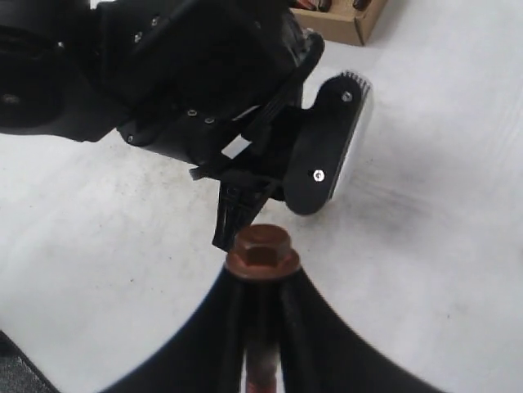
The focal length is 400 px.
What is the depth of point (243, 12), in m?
0.157
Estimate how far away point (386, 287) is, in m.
0.313
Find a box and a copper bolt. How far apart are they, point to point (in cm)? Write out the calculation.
Box: pixel (344, 24), depth ≈ 36.8 cm
Copper bolt: pixel (262, 255), depth ≈ 10.2 cm
Gap in the image plane ≈ 17.6 cm
Depth gap = 36.8 − 10.2 = 26.6 cm
Total distance = √(gap in the image plane² + depth gap²) = √(17.6² + 26.6²) = 31.9 cm
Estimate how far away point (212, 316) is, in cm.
8.5
